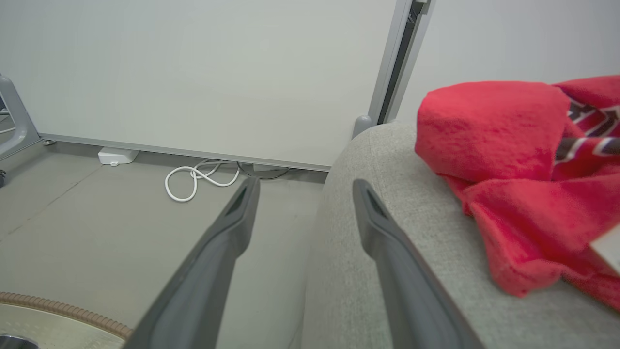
How much further away from here is the spot at pixel x=124, y=303 than the seat @ x=450, y=242? Answer in meters. Digits only.
0.272

How much further away from here is the spot at pixel x=276, y=199 than the spot at pixel x=460, y=214? Answer in meters. Digits only.
0.517

How much further away from here is the spot at pixel x=57, y=201 than the spot at pixel x=361, y=323? Answer in meters. Digits only.
0.436

How much further away from here is the spot at pixel x=138, y=87 than the spot at pixel x=503, y=108? Answer in meters. Digits only.
0.444

